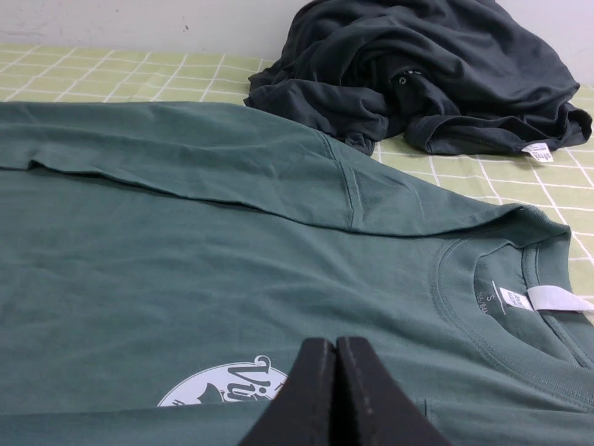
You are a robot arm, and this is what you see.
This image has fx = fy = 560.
Measured point to point, the collar at pixel [503, 291] and the logo at pixel [219, 391] are 21 centimeters apart.
The camera sees the logo at pixel [219, 391] at a depth of 31 centimeters.
Out of the collar at pixel [503, 291] and the spot at pixel [84, 145], the one further from the camera is the spot at pixel [84, 145].
From the viewpoint of this photo, the spot at pixel [104, 284] is 37 centimeters away.
The distance from the spot at pixel [169, 133] to the spot at pixel [104, 284] is 18 centimeters.
